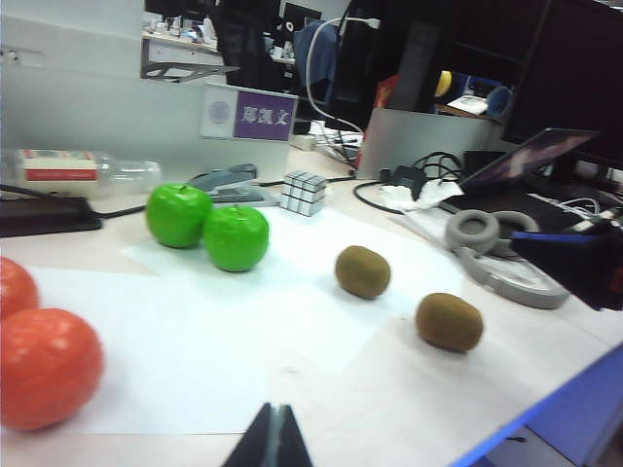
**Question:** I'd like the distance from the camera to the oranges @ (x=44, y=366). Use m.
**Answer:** Around 0.265 m

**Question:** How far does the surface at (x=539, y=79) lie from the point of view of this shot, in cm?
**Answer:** Around 113.1 cm

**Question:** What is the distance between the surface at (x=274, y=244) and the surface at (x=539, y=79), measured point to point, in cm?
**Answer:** Around 90.4 cm

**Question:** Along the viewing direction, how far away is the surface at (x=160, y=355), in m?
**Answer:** Around 0.380 m

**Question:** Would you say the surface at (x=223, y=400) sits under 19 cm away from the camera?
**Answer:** No

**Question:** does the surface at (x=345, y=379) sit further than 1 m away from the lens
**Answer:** No

